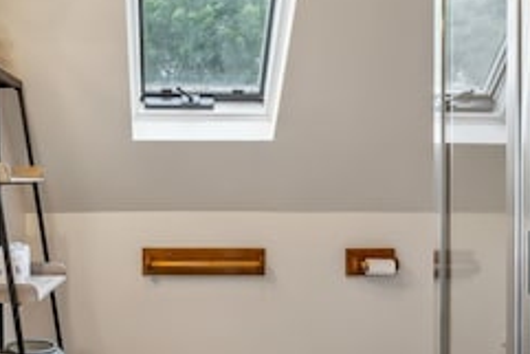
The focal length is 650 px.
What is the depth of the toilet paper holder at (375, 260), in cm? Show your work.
Edges: (344, 262), (399, 262)
True size ≈ 23.9 cm
Size in pixels = 399 − 344 = 55 px
Depth = focal length × true size / size in pixels = 650 × 23.9 / 55 = 282.5 cm
